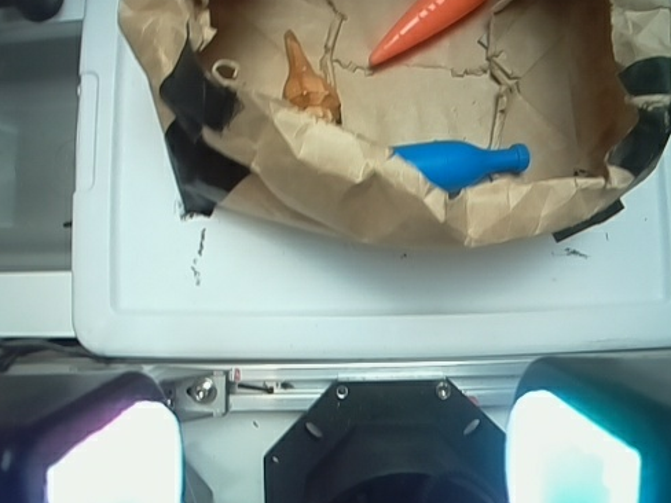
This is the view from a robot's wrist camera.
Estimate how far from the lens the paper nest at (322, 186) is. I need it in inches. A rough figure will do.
About 7 in.
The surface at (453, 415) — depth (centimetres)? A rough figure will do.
About 26 cm.
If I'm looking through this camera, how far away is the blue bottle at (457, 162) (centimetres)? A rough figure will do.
About 26 cm.
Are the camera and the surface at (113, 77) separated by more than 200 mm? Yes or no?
Yes.
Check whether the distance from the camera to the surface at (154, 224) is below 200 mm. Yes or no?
No.
